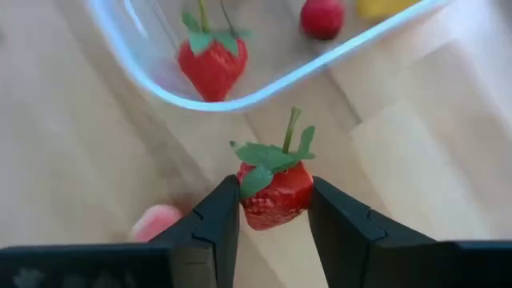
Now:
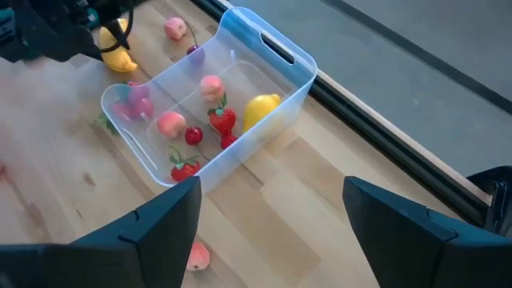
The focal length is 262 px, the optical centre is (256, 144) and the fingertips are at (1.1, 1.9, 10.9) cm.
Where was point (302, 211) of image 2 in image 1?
[421, 191]
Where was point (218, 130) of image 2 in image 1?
out of view
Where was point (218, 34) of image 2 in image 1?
out of view
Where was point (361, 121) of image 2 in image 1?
out of view
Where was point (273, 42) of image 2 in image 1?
out of view
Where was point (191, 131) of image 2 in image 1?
out of view
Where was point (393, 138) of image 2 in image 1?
out of view
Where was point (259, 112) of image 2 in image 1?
out of view
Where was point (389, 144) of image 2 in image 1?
out of view
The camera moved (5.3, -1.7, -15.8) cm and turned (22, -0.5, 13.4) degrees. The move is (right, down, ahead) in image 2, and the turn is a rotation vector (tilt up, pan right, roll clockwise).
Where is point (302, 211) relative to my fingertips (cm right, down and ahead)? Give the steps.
Same point in image 1: (421, 191)
Lens distortion: small
Without the rotation = (421, 191) rotated by (-22, 0.5, -13.4) degrees = (465, 259)
Shift in x = 465 - 302 = 163 px
Pixels from centre = 465 - 256 = 209 px
Depth = (focal length × move right - pixels from centre × move ahead) / shift = (262 × 5.3 - 209 × (-15.8)) / 163 = (1388.6 - (-3302.2)) / 163 = 4690.8 / 163 = 28.8 cm
Right of the camera = (x - centre x) × depth / focal length = (302 - 256) × 28.8 / 262 = 5.1 cm
Down from the camera = (y - centre y) × depth / focal length = (211 - 144) × 28.8 / 262 = 7.4 cm
From the fingertips = (right, down, depth) - fingertips = (5.1, 7.4, 28.8) - (1.1, 1.9, 10.9) = (4.0, 5.5, 17.9) cm
Is that point where the fingertips would close? no
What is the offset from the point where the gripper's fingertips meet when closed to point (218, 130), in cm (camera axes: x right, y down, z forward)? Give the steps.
Same point in image 1: out of view, so can't triangulate
Estimated depth ≈ 31.0 cm
Right of the camera = (x - centre x) × depth / focal length = (218 - 256) × 31.0 / 262 = -4.5 cm
Down from the camera = (y - centre y) × depth / focal length = (130 - 144) × 31.0 / 262 = -1.7 cm
From the fingertips = (right, down, depth) - fingertips = (-4.5, -1.7, 31.0) - (1.1, 1.9, 10.9) = (-5.6, -3.6, 20.1) cm
Is that point where the fingertips would close? no
